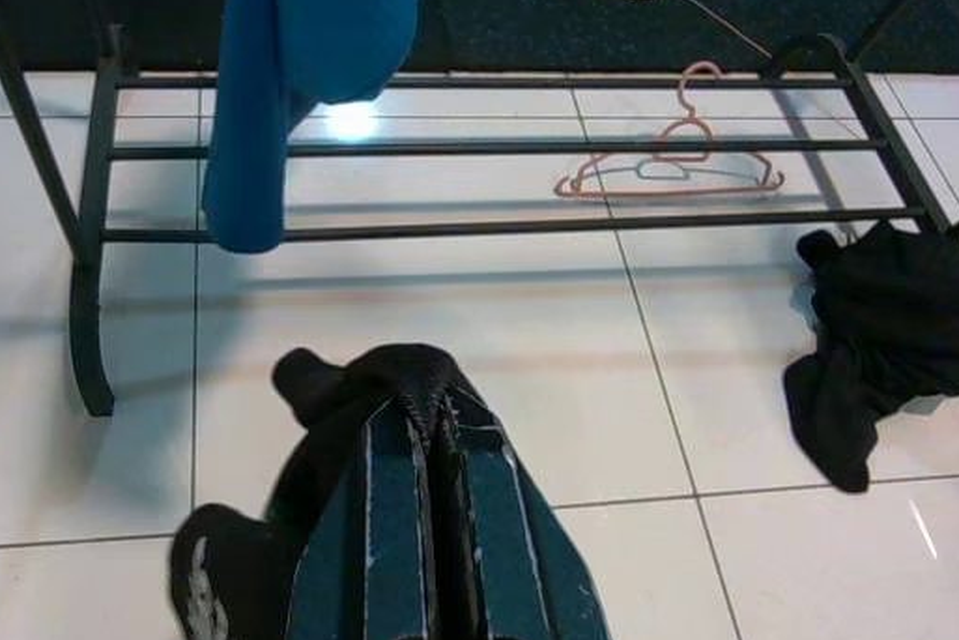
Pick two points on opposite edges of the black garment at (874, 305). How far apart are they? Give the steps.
Real span ≈ 25.4 cm
Opposite edges: (874, 227), (874, 446)
Apparent span = 446 − 227 = 219 px
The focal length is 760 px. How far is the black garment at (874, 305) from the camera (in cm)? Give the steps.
Depth = focal length × real span ÷ apparent span = 760 × 25.4 ÷ 219 = 88.1 cm
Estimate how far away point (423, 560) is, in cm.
7.5
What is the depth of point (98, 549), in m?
0.703
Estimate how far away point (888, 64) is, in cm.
121.3
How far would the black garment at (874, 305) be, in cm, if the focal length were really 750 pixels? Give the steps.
Depth = focal length × real span ÷ apparent span = 750 × 25.4 ÷ 219 = 87.0 cm
